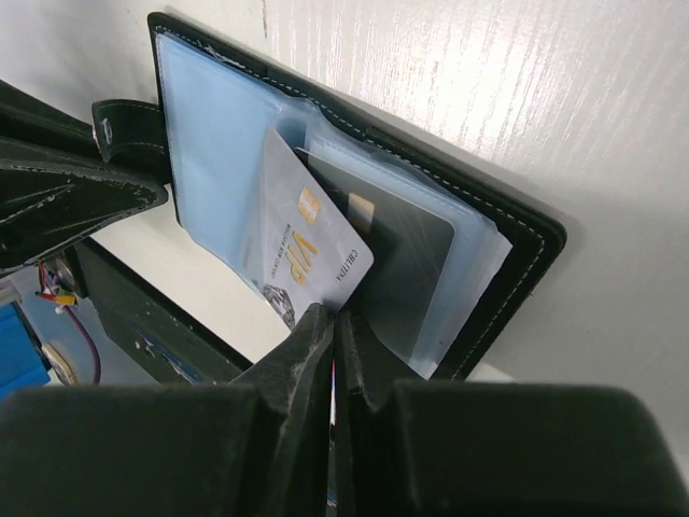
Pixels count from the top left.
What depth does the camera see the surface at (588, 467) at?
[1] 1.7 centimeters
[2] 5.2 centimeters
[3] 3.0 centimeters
3
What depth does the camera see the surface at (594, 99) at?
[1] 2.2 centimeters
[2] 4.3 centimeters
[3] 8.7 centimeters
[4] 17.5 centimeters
3
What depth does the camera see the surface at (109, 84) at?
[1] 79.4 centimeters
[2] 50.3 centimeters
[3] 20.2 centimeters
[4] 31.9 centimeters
3
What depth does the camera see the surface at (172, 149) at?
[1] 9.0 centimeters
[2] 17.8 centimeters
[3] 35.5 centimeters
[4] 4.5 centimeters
2
